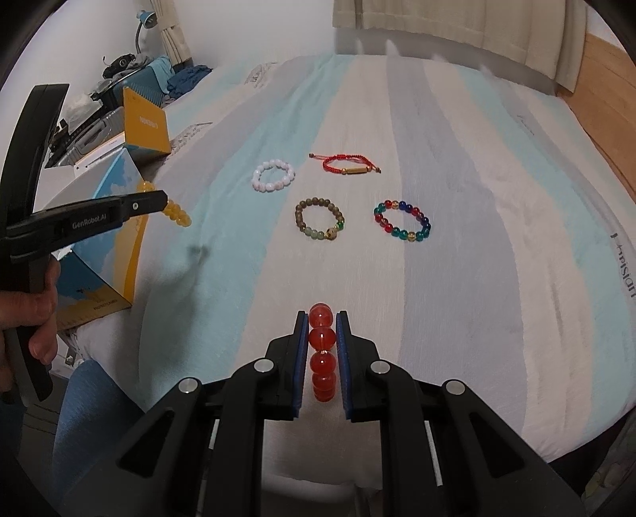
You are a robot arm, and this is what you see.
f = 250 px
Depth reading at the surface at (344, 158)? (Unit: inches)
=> Roughly 14.1 in from the viewpoint.
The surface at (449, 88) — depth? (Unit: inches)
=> Somewhere near 23.9 in.
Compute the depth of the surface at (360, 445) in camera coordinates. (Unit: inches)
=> Approximately 6.2 in.
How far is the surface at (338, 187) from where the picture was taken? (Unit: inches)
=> 12.6 in or so.
